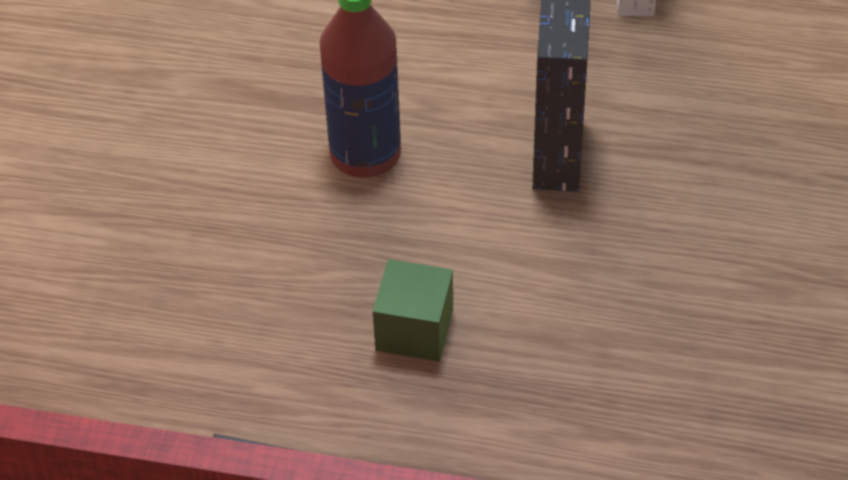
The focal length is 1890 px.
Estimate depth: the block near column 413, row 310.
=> roughly 1.62 metres
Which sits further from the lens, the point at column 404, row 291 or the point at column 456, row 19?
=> the point at column 456, row 19
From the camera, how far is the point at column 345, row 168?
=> roughly 1.79 metres
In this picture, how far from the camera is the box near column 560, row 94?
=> roughly 1.67 metres
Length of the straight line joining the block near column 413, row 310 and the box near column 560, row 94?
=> roughly 0.24 metres
